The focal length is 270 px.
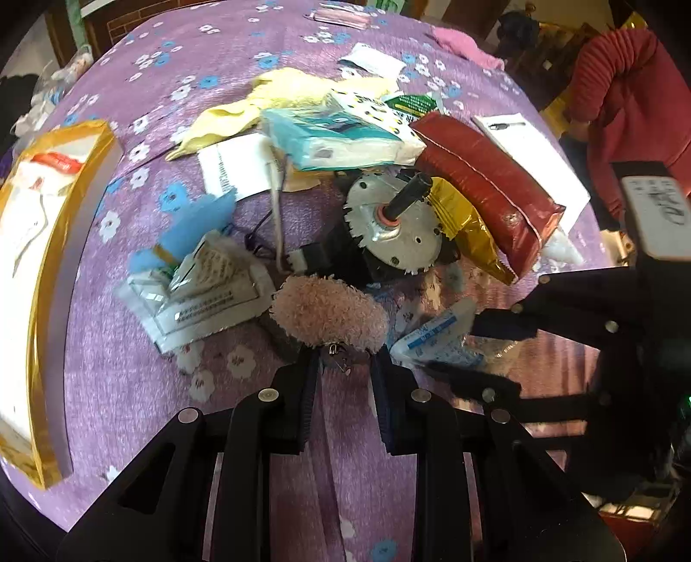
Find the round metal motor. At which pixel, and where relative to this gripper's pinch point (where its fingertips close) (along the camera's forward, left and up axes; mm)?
(395, 225), offset (-13, -25, 61)

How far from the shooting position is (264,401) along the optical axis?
74mm

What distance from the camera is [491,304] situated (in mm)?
190

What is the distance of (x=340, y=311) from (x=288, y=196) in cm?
11.1

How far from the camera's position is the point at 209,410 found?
13.0 cm

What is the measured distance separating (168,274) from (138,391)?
8.2cm

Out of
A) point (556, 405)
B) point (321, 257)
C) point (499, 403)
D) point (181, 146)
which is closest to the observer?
point (556, 405)

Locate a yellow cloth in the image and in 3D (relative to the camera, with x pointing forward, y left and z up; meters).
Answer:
[277,100], at (0.167, 0.051, 0.142)

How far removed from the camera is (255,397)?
7.5 centimetres

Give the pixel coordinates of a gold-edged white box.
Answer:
(35,260)

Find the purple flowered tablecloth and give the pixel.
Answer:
(242, 52)

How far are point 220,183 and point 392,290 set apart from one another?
0.458ft

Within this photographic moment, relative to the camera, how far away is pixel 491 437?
0.057 m

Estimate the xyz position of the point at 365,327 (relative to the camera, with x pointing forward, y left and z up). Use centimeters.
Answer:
(10.0, -0.9, -1.7)

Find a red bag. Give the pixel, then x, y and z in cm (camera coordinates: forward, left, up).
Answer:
(488, 186), at (15.8, -10.3, 6.7)

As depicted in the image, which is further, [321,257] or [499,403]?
[321,257]

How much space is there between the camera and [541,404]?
0.280 feet

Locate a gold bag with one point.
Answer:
(469, 231)

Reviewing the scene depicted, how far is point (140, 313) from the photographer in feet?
0.428

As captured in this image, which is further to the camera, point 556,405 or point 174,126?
point 174,126

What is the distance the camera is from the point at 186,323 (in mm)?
140

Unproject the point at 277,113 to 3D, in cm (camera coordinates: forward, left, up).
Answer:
(12.4, 3.6, 9.4)

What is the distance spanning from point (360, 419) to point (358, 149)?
5.79 inches
